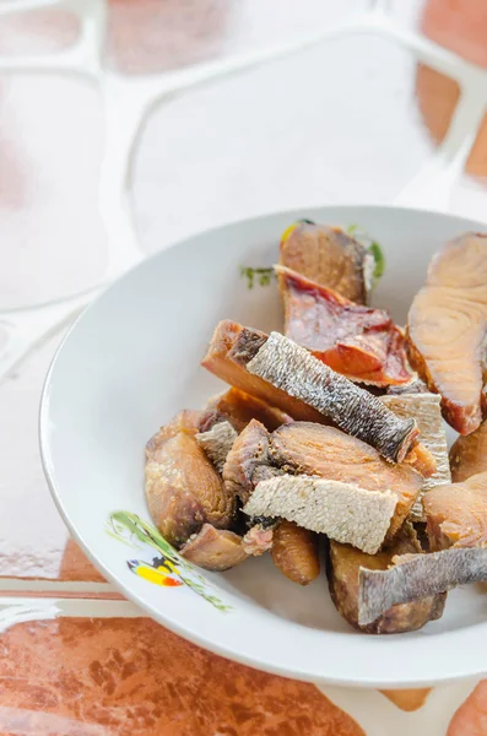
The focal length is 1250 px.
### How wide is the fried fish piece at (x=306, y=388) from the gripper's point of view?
21 millimetres.

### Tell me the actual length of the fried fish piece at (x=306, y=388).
80 millimetres.

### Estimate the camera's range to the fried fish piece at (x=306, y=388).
441 millimetres.

